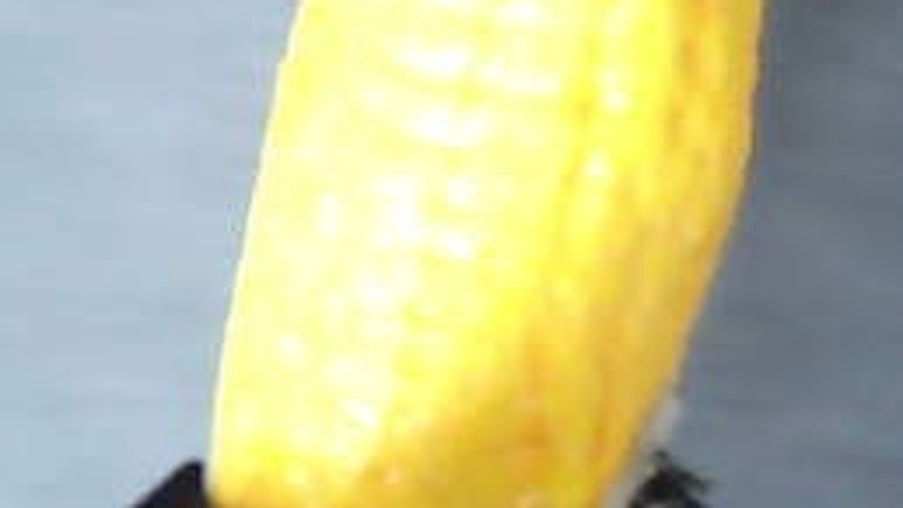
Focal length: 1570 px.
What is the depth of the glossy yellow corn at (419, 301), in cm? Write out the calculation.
Actual span ≈ 3.3 cm
Endpoints: (243, 264), (681, 357)
Apparent span = √((681 - 243)² + (357 - 264)²) = 448 px
Distance from the camera = focal length · actual span / apparent span = 1570 · 3.3 / 448 = 11.6 cm
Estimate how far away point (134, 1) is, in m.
0.212
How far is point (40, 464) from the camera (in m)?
0.218
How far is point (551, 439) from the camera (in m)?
0.110
